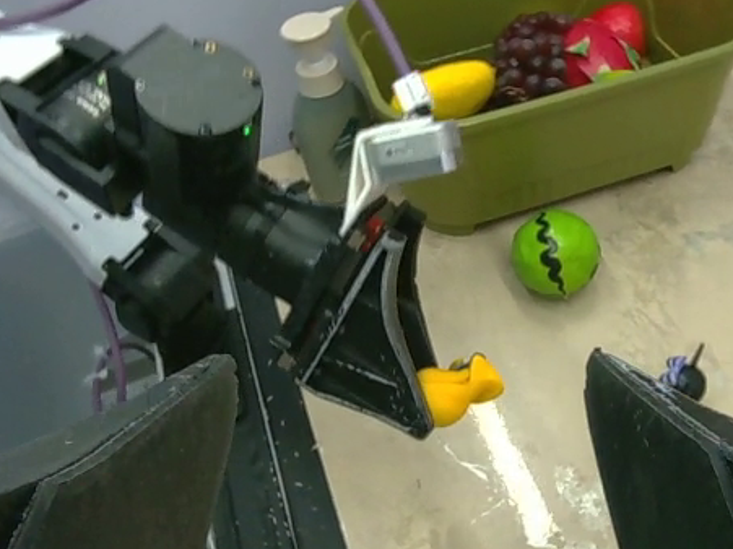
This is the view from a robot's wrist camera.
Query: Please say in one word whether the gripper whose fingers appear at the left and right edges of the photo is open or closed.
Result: Open
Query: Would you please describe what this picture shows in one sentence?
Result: A black robot arm holds a small yellow-orange object above a pale, worn surface, near a green ball with a dark wavy stripe, a pump bottle and a green bin of colourful fruit-like items, with two dark gripper fingers at the picture's lower edges.
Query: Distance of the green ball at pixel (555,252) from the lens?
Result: 56 cm.
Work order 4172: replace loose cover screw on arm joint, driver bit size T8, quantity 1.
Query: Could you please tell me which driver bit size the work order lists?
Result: T8
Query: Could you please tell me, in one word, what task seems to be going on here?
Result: Grasping
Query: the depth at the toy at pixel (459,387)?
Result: 37 cm.
